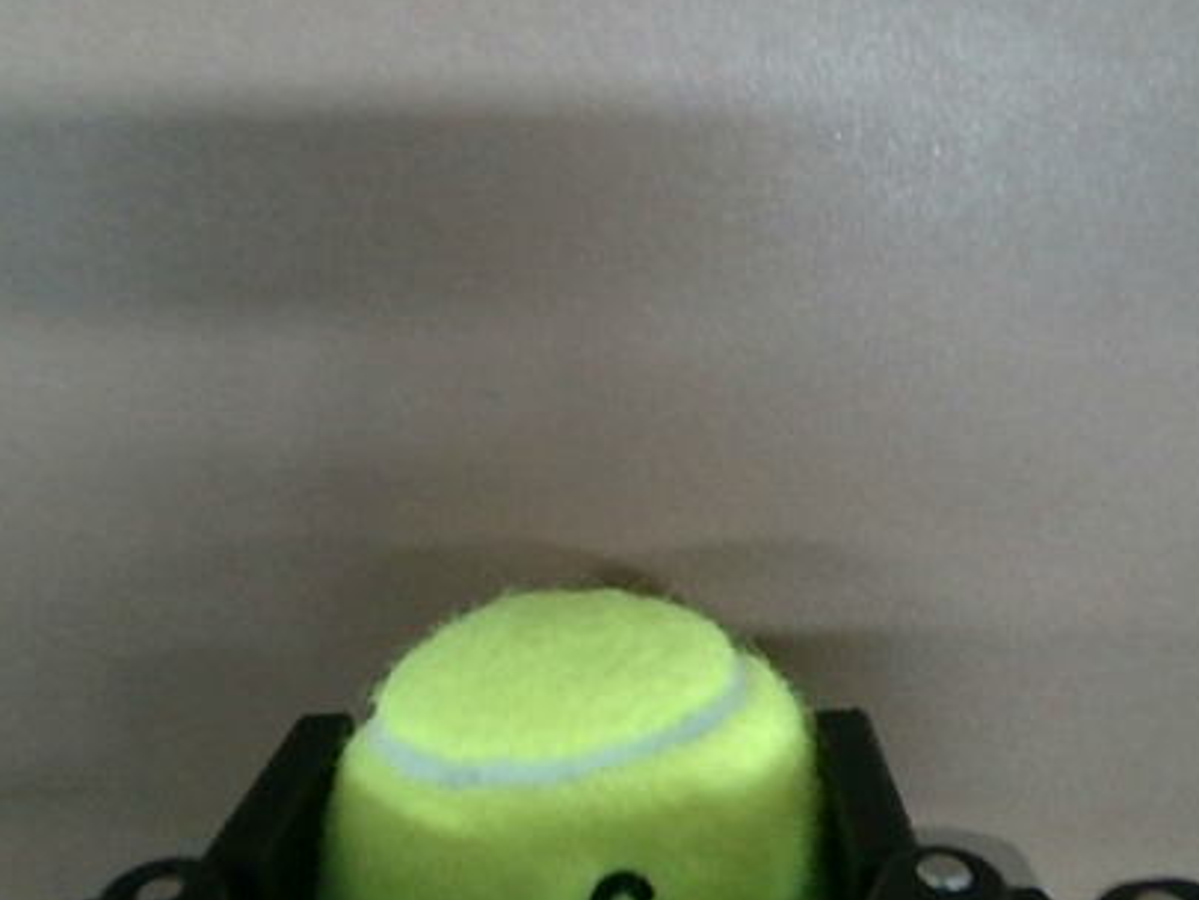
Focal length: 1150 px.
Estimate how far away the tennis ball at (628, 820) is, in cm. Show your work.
Actual size ≈ 5.6 cm
Edges: (327, 820), (818, 820)
Size in pixels = 818 - 327 = 491 px
Distance = focal length * actual size / size in pixels = 1150 * 5.6 / 491 = 13.1 cm
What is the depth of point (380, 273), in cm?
16.1
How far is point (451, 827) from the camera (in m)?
0.120
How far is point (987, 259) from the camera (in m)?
0.163
